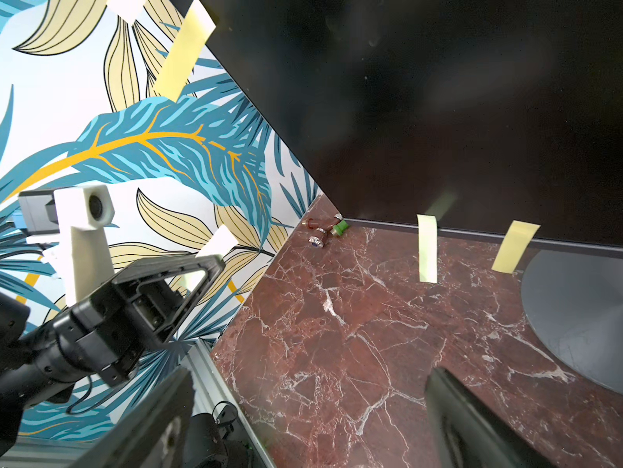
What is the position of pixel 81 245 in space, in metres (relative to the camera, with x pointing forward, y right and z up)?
(0.205, -0.182, -0.008)

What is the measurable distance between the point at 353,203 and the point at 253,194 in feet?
1.341

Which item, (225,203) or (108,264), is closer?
(108,264)

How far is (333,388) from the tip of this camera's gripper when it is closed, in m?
0.413

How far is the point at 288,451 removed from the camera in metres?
0.441

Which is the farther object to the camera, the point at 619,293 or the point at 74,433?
the point at 74,433

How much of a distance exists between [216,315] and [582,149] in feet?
2.435

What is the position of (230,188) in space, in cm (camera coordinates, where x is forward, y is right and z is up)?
(64.3, -20.1, 10.4)

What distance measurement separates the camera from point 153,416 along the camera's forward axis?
7.2cm

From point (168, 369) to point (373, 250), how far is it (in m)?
0.583

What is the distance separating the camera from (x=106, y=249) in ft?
0.761

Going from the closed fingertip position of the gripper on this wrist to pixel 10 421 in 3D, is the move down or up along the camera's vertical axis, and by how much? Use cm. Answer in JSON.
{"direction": "down", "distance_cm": 9.4}

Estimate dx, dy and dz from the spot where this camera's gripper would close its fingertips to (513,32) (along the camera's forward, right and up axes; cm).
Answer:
(3.1, 9.9, 14.1)

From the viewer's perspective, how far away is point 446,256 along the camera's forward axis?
47.5cm

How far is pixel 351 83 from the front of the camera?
19.0 centimetres

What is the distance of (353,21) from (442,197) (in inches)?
6.64

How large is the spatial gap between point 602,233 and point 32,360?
1.523ft

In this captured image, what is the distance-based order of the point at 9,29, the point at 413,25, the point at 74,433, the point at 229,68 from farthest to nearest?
the point at 74,433, the point at 9,29, the point at 229,68, the point at 413,25

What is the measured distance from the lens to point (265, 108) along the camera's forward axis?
255mm

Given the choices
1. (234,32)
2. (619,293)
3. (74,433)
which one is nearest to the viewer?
(234,32)

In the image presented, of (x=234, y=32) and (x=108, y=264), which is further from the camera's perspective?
(x=108, y=264)

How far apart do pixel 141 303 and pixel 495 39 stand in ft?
0.937

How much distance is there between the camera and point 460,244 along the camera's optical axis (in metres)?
0.472

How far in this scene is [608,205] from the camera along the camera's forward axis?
187 millimetres

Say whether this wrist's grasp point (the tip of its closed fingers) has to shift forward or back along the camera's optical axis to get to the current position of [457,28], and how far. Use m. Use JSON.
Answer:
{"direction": "forward", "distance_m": 0.039}

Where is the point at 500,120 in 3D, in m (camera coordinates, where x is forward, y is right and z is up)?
(0.167, 0.120, 0.067)

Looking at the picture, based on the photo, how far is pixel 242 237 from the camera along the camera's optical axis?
70.2cm
